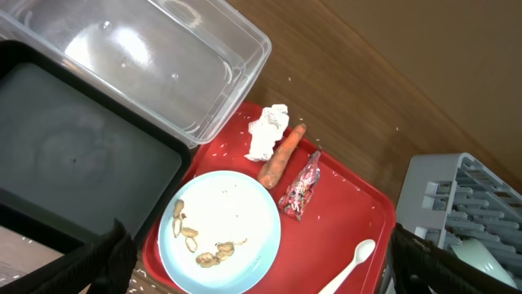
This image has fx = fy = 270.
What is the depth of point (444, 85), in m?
0.600
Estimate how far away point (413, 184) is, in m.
0.551
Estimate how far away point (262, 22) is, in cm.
50.0
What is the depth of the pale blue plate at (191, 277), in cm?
40.7
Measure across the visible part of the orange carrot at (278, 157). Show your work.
True size ≈ 11.6 cm
Opposite edges: (264, 185), (296, 126)
Size in the image = √((296 − 264)² + (185 − 126)²) = 67 px
